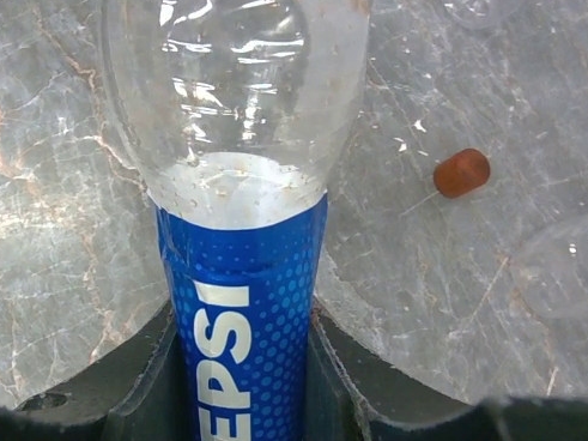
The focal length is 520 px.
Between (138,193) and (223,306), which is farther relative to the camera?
(138,193)

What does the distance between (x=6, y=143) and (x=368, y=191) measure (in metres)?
0.247

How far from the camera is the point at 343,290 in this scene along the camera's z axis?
359mm

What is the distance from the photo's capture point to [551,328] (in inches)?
15.95

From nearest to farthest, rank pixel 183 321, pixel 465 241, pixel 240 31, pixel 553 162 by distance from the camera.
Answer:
pixel 240 31 < pixel 183 321 < pixel 465 241 < pixel 553 162

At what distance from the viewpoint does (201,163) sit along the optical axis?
84 millimetres

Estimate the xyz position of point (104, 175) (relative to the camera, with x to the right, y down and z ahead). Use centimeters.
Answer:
(-12.3, -2.9, 32.7)

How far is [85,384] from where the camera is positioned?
0.079 m

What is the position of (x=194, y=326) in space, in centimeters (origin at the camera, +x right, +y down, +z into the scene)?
(-2.0, 2.1, 9.9)

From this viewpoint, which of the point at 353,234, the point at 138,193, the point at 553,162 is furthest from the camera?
the point at 553,162

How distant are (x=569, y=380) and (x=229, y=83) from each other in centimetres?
40.9

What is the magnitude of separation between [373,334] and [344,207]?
0.298 ft

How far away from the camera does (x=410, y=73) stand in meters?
0.425

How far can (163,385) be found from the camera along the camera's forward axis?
3.12 inches

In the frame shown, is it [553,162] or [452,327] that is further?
[553,162]

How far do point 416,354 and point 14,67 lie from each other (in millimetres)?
331

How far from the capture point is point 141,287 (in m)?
0.317

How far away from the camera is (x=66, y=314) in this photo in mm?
299

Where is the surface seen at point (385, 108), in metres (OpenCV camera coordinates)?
(0.069, -0.085, 0.408)

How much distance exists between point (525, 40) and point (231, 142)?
1.520ft

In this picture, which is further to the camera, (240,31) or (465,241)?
(465,241)

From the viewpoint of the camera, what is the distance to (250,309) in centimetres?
9.6

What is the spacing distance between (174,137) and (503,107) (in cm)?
41.7
